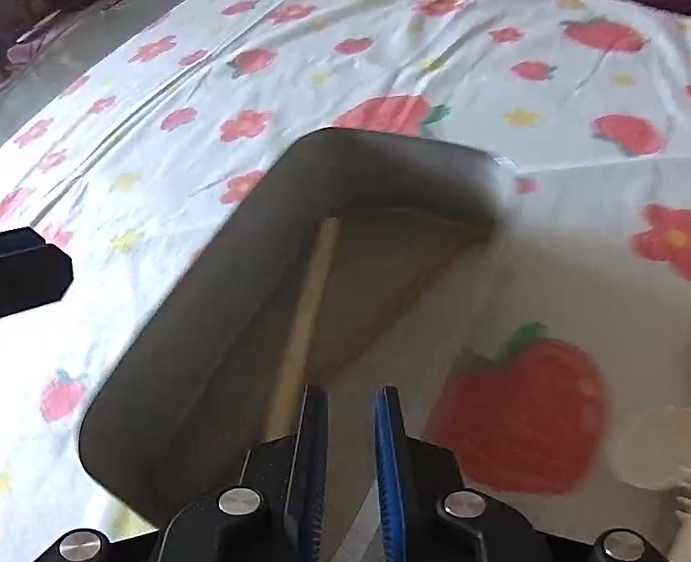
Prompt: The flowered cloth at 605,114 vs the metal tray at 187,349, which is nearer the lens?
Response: metal tray

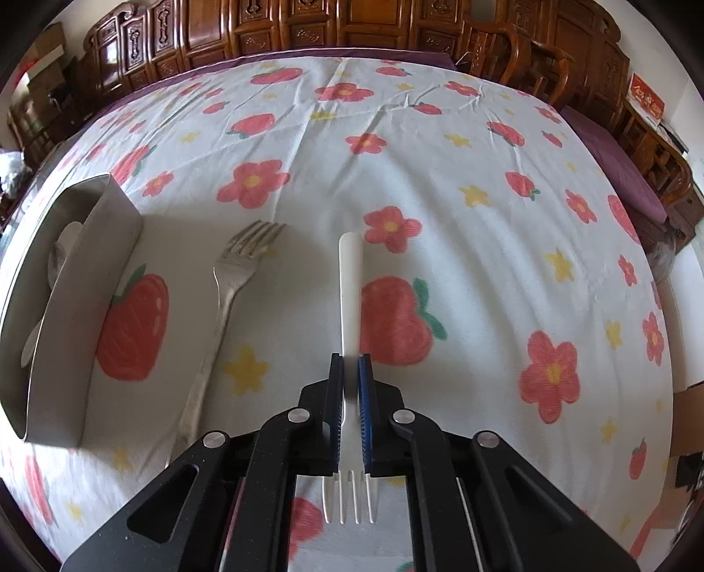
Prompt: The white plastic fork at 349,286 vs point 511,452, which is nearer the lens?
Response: point 511,452

